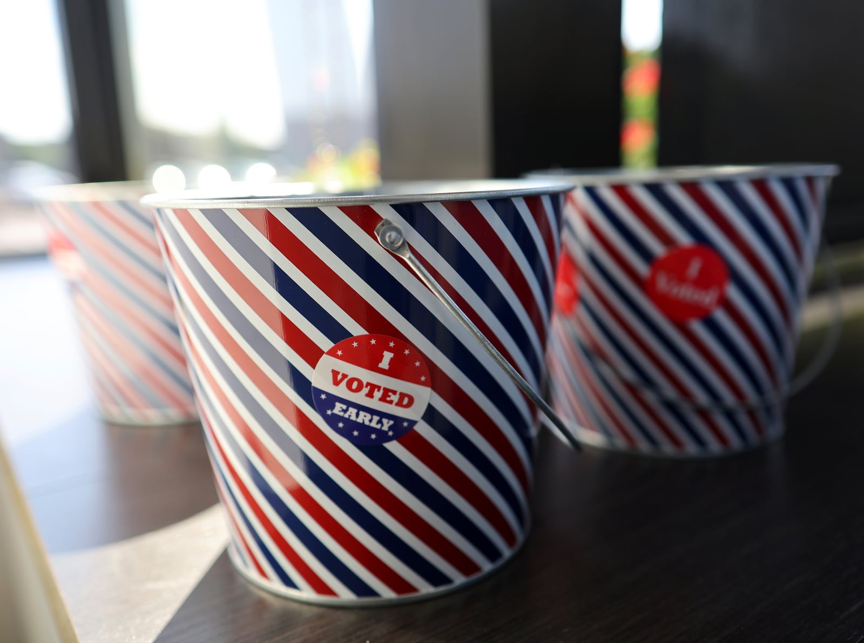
nearer the camera? the surface at (785, 201) or the galvanized metal rim seen at (358, 199)
A. the galvanized metal rim seen at (358, 199) B. the surface at (785, 201)
A.

The red white and blue striped bucket seen at (365, 377) is how far from the camera?
A. 0.248 metres B. 0.397 metres
B.

Between the metal wire handle loop seen at (404, 253) and the surface at (758, 193), how much farther out is the latter?
A. 0.087 metres B. 0.203 metres C. 0.133 metres
C.

Is it the case that the surface at (97, 518) is closer to the camera than the surface at (476, 463)?
A. No B. Yes
A.

